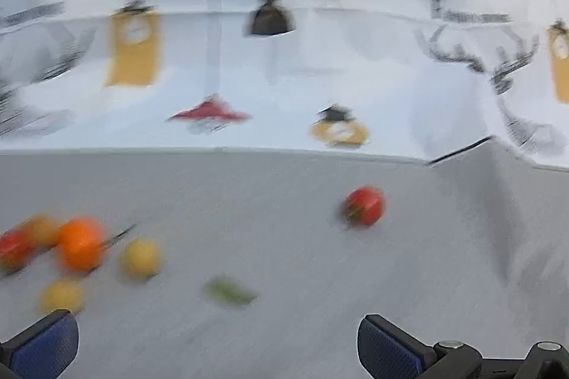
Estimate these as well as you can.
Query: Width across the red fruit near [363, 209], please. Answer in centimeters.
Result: Best guess: 3.3 centimeters.
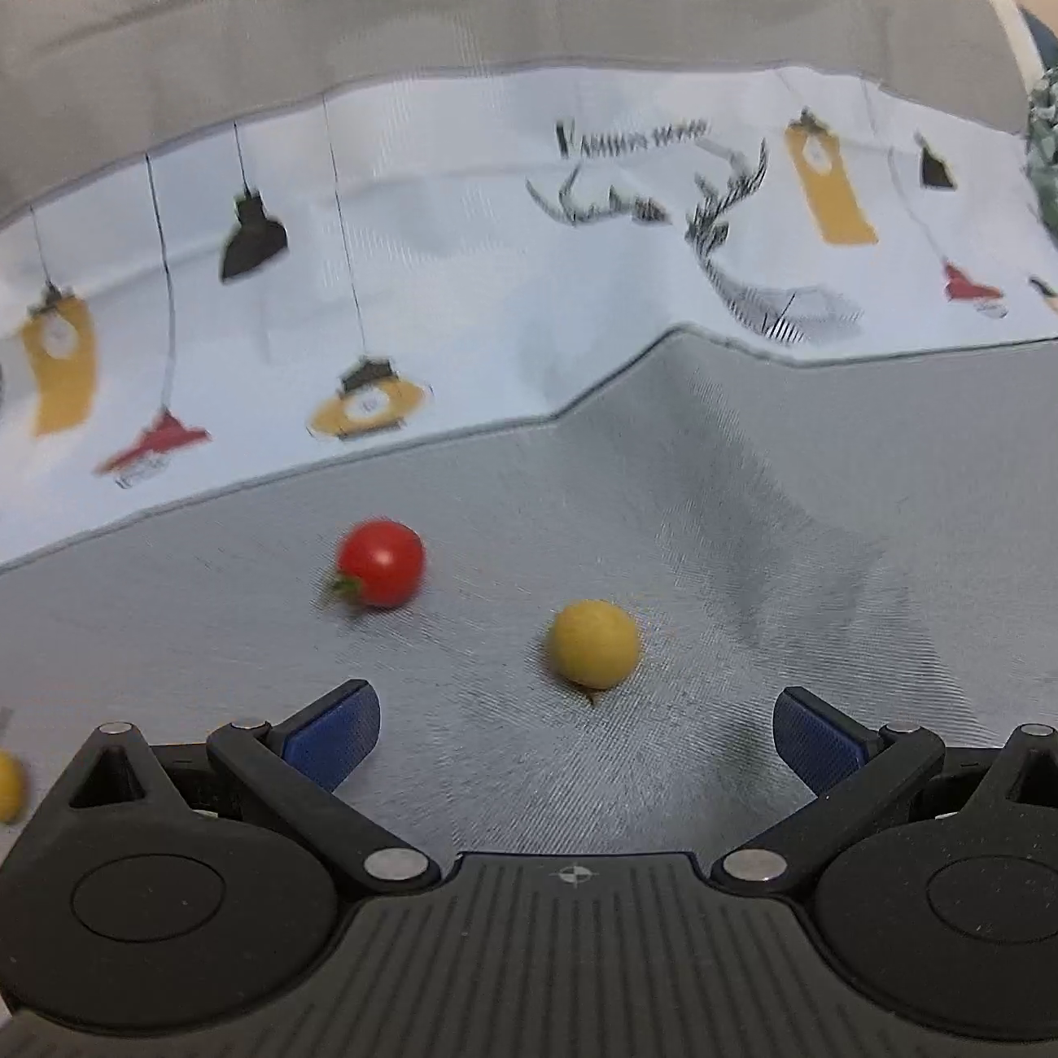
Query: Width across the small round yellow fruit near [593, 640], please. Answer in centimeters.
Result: Best guess: 2.7 centimeters.
